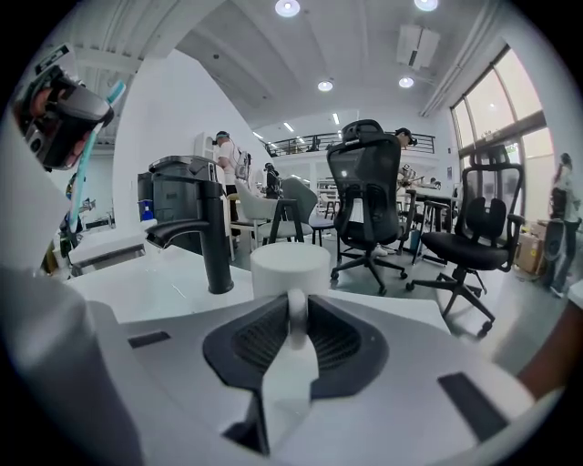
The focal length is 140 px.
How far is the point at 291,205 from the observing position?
782mm

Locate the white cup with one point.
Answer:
[290,267]

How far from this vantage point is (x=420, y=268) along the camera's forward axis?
109.3cm

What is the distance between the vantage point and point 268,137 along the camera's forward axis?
5787 millimetres

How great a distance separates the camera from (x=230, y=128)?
2673 millimetres

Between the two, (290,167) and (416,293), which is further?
(290,167)

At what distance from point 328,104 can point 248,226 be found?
611.8cm

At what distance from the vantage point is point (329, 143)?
205.54 inches

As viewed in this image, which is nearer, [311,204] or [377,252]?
[311,204]

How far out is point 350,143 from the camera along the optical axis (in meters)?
0.72

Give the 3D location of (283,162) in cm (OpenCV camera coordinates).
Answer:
(-55.2, -308.8, 584.1)

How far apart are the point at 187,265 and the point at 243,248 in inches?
59.09

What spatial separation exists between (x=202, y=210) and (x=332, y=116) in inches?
271.42

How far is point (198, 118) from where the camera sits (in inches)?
73.33

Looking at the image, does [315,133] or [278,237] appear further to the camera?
[315,133]

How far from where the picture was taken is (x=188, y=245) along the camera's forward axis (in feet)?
3.21

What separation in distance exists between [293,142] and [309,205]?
19.890ft

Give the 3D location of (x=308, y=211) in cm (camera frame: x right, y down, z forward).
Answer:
(9.5, -14.5, 104.1)
